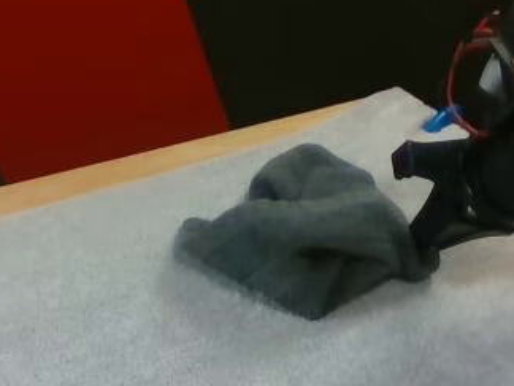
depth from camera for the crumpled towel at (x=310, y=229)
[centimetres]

about 64.5 cm

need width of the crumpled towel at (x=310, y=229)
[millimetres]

about 117 mm

